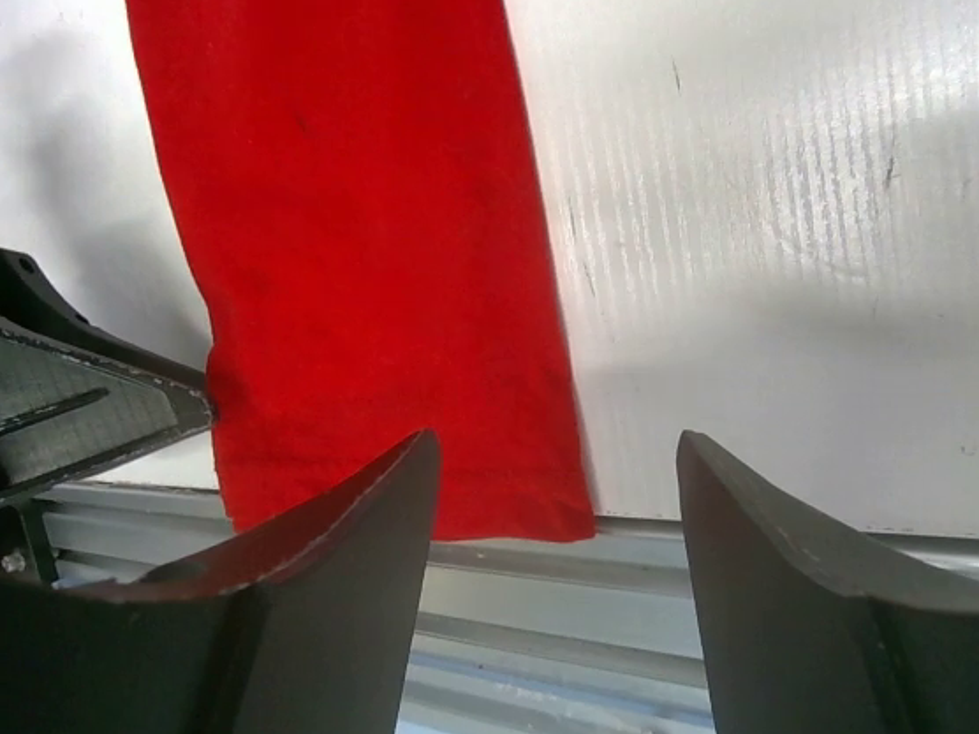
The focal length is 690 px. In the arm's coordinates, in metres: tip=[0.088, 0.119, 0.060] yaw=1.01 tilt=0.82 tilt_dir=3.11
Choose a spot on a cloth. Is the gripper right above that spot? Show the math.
Cloth: pixel (331, 83)
Where the gripper would land: (655, 383)
Offset right in the image ≈ -0.117 m
Offset up in the image ≈ 0.093 m
Image right, in the arm's axes = (cos(yaw), sin(yaw)) = (cos(1.01), sin(1.01)) = (0.532, 0.847)
Image up, in the arm's axes = (-sin(yaw), cos(yaw)) = (-0.847, 0.532)
Move = offset right × image right + offset up × image up = -0.117 × (0.532, 0.847) + 0.093 × (-0.847, 0.532) = (-0.141, -0.050) m
New position = tip + move = (0.088, 0.119) + (-0.141, -0.050) = (-0.053, 0.069) m
Length of the move = √((-0.141)² + (-0.050)²) = 0.150 m
Lined up (within 0.02 m)? 0.150 ≥ 0.02, so no
